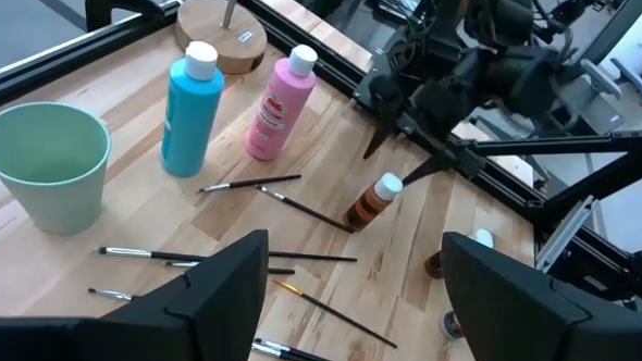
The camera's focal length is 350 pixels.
Q: If a zoomed-in crop is centered on the white cap @ (201,52) and I want it on the green cup @ (44,140) instead, which way do I slide the crop, left or right?
A: Left.
Q: Is the pink bottle @ (293,79) in the direction the gripper goes when it moves right in the camera image?
A: No.
Q: Does nudging the pink bottle @ (293,79) on its left side, as the camera sees it, move it farther or closer, relative to the green cup @ (44,140)?
A: Farther.
Q: If the camera had to dodge the teal bottle @ (196,85), which way should it dodge, right or left?
A: Right.
Q: Judging by the camera image, is 'the gripper is not to the right of the white cap @ (201,52)' true or false?
A: False.
